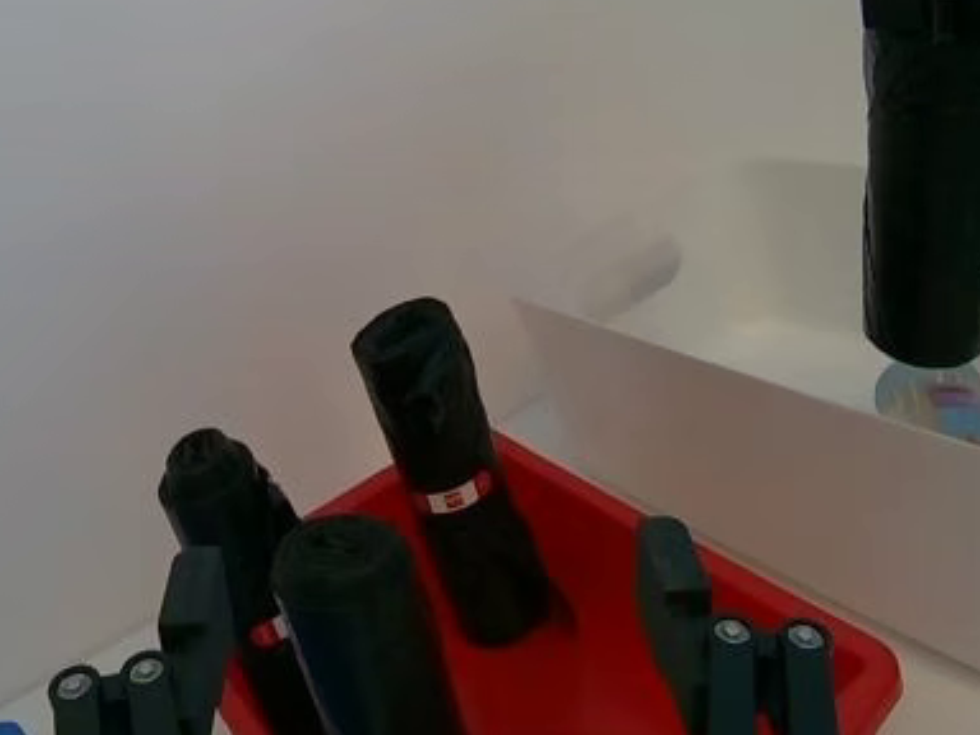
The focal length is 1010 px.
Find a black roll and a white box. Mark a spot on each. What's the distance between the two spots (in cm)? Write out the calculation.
Black roll: at (412, 353), depth ≈ 39.2 cm
White box: at (710, 366), depth ≈ 41.4 cm
Difference in the image plane ≈ 12.4 cm
Depth difference = 41.4 − 39.2 = 2.2 cm
Total distance = √(difference in the image plane² + depth difference²) = √(12.4² + 2.2²) = 12.6 cm
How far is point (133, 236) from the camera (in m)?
0.503
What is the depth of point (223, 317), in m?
0.534
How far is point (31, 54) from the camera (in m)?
0.465
